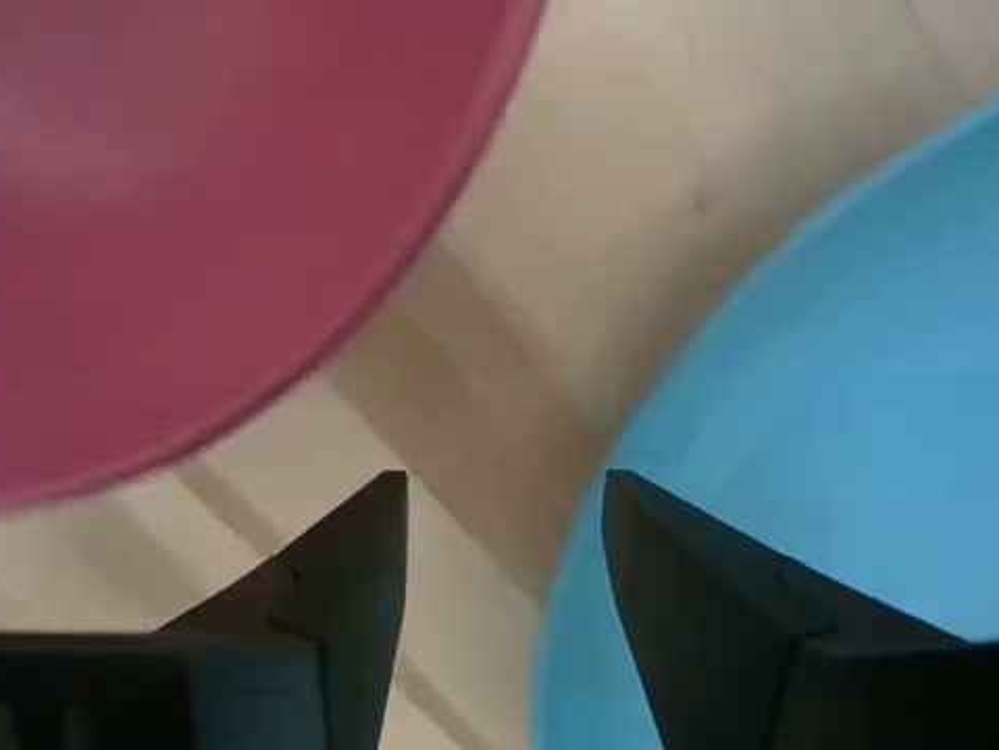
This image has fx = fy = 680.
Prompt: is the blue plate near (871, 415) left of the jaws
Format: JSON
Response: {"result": false}

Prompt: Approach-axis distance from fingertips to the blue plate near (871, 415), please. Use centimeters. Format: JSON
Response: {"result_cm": 3.7}

